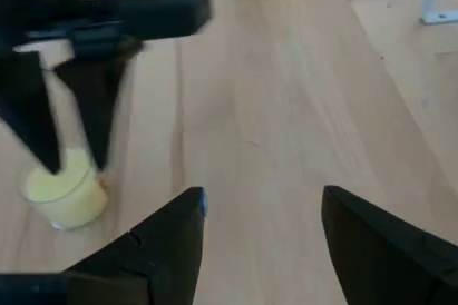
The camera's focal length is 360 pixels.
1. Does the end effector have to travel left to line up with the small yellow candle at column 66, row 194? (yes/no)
yes
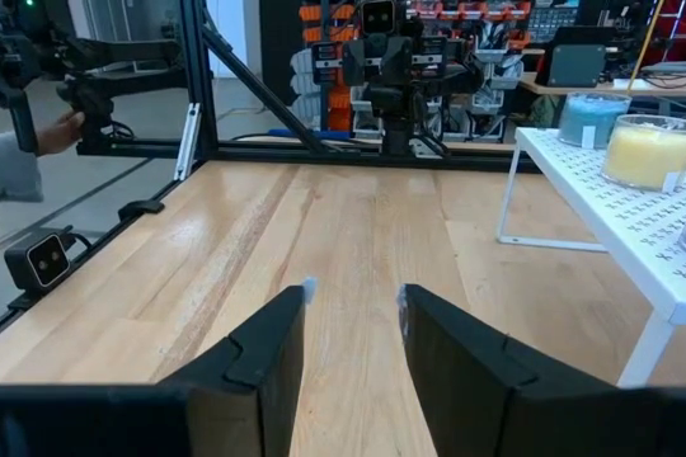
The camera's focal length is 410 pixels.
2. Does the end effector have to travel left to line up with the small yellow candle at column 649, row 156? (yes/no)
no
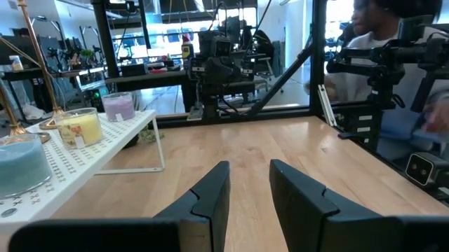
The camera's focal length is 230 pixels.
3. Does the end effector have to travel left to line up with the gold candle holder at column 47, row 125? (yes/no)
yes
